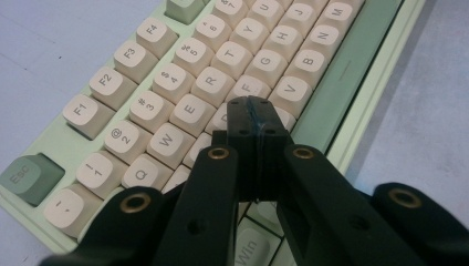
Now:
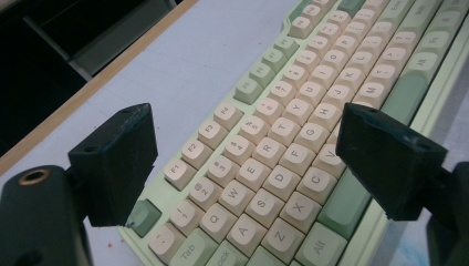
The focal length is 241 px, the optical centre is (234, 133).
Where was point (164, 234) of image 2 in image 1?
[67, 200]
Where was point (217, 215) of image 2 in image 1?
[145, 170]
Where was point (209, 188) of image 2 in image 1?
[133, 135]
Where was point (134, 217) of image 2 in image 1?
[17, 180]
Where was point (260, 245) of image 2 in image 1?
hidden
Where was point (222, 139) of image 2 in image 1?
[150, 68]
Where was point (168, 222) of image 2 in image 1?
[75, 182]
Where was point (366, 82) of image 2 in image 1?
[331, 3]
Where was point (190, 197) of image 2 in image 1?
[107, 148]
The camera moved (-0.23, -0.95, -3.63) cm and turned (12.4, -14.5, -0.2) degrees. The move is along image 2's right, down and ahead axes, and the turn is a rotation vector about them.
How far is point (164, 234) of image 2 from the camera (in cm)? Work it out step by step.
Match in image 1: (67, 200)
Lens distortion: small
Corrected for the turn = (67, 200) rotated by (-12.4, 14.5, 0.2) degrees = (136, 247)
Disparity in x = 136 - 164 = -28 px
Pixels from centre = 136 - 234 = -98 px
Depth = (focal length × move right - pixels from centre × move ahead) / disparity = (241 × (-0.23) - (-98) × (-3.63)) / (-28) = (-55.43 - 355.74) / (-28) = -411.17 / (-28) = 14.7 cm
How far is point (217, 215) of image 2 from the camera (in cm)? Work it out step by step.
Match in image 1: (145, 170)
Lens distortion: small
Corrected for the turn = (145, 170) rotated by (-12.4, 14.5, 0.2) degrees = (207, 222)
Disparity in x = 207 - 217 = -10 px
Pixels from centre = 207 - 234 = -27 px
Depth = (focal length × move right - pixels from centre × move ahead) / disparity = (241 × (-0.23) - (-27) × (-3.63)) / (-10) = (-55.43 - 98.01) / (-10) = -153.44 / (-10) = 15.3 cm
